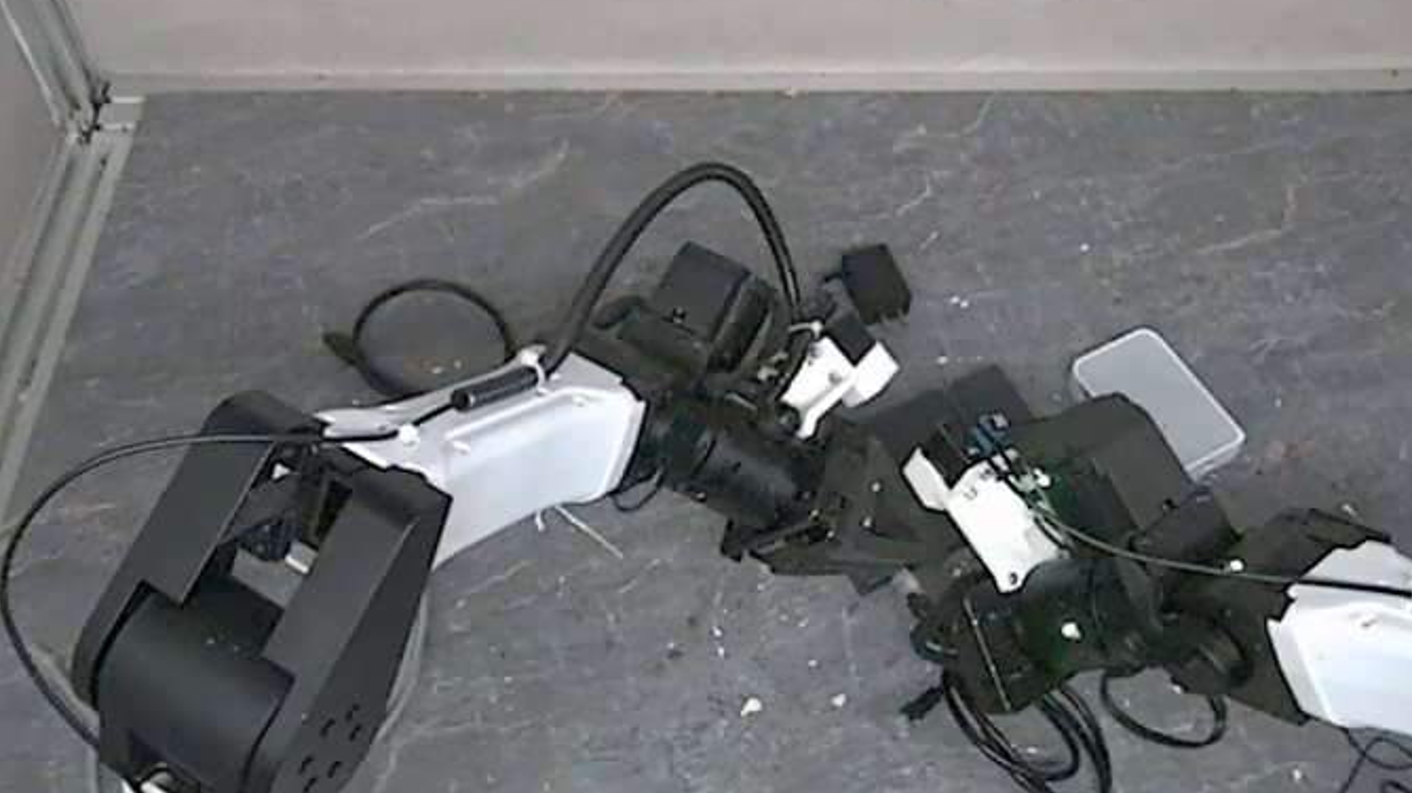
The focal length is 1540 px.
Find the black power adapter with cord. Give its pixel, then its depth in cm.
(876, 283), 109.8 cm
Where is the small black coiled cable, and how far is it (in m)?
(349, 344), 1.062 m
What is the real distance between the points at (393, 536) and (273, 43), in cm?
81.2
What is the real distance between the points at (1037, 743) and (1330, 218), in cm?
48.3
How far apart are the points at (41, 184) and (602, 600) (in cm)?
62.0
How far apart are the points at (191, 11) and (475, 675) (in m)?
0.603
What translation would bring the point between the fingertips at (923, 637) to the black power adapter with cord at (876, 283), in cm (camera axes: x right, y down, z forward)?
-0.8, -19.4, 21.5
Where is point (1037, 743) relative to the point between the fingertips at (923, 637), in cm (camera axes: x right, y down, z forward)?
6.7, 6.4, 0.9
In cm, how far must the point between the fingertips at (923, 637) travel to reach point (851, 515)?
11.4
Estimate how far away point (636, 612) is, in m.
0.947
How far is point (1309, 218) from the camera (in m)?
1.152
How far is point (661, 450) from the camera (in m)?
0.735
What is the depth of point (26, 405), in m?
1.065
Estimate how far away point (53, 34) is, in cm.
120.9
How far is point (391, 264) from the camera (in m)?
1.125
